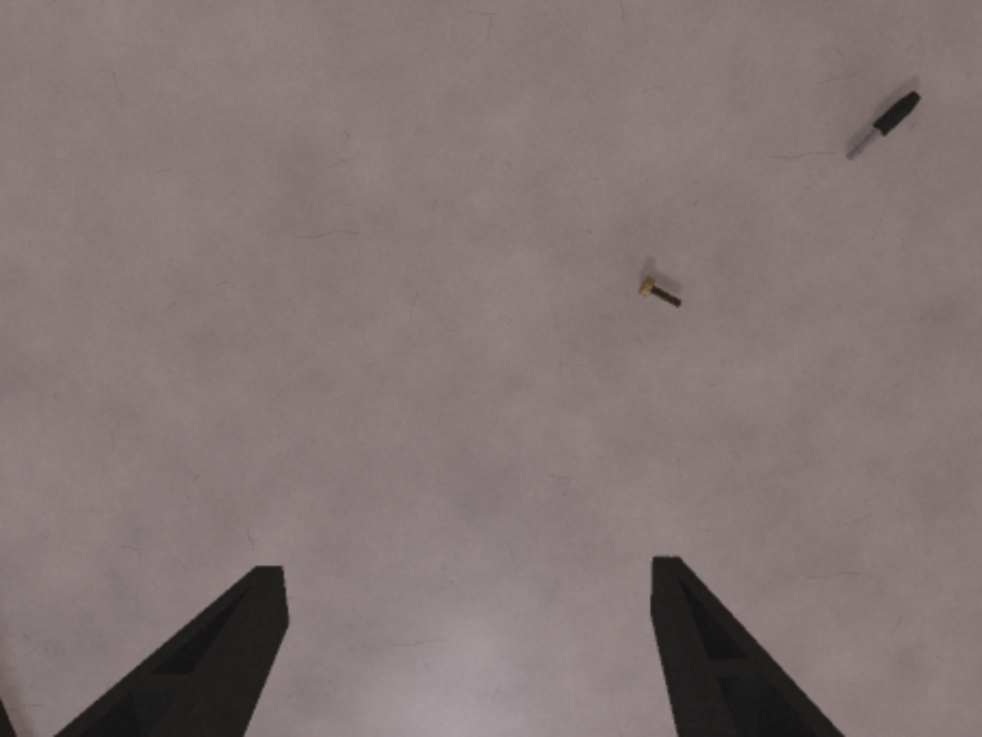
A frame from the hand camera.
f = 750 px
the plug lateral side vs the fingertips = right
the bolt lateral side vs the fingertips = right
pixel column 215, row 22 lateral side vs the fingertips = left
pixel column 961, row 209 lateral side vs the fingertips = right
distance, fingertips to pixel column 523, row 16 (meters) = 0.268
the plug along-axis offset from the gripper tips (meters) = 0.236
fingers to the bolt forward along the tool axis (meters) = 0.235
